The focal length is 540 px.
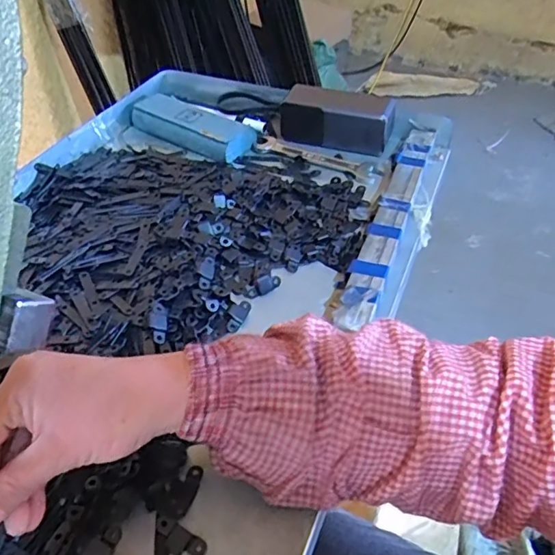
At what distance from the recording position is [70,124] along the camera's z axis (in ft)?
5.08

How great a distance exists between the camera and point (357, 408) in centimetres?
31.2

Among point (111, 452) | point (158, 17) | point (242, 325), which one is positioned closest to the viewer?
point (111, 452)

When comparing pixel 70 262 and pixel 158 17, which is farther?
pixel 158 17

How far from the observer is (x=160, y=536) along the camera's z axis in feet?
1.08

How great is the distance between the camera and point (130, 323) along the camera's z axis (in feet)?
1.43

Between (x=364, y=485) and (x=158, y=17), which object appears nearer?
(x=364, y=485)

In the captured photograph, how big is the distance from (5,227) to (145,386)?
134 mm

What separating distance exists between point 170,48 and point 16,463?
153.8 cm

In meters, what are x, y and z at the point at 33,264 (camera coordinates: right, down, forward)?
(-0.217, -0.012, 0.480)

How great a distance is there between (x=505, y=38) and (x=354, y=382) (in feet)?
8.66

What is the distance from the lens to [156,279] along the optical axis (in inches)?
18.65

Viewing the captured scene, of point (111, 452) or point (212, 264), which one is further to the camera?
point (212, 264)

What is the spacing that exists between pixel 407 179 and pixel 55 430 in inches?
16.60

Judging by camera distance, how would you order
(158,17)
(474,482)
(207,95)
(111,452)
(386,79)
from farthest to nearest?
(386,79), (158,17), (207,95), (474,482), (111,452)

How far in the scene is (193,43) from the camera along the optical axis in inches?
61.83

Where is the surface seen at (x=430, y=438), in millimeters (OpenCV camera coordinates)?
(91, 95, 320)

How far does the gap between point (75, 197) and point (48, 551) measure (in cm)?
35.4

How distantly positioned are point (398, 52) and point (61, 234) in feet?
7.60

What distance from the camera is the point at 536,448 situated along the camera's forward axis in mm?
307

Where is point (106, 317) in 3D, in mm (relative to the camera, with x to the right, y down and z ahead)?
(-138, 32, 435)

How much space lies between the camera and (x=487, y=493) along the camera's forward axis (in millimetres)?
321

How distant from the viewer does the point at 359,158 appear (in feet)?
2.06
